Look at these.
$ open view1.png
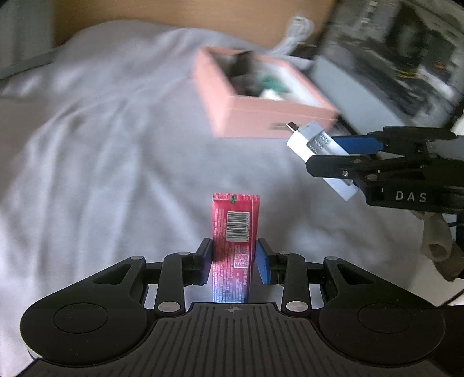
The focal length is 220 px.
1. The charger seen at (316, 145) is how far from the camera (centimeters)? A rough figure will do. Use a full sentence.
The camera is separated from the charger seen at (316, 145) by 17 centimetres.
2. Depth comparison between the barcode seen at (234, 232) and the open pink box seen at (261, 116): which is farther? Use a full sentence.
From the camera's viewpoint, the farther of the barcode seen at (234, 232) and the open pink box seen at (261, 116) is the open pink box.
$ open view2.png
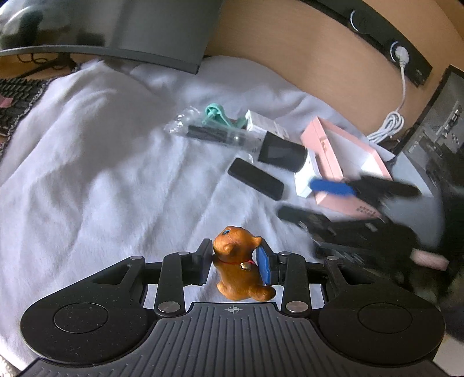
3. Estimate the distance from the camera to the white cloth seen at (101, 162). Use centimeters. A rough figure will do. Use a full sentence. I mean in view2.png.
Along the camera's viewing axis, the white cloth seen at (101, 162) is 22 centimetres out.
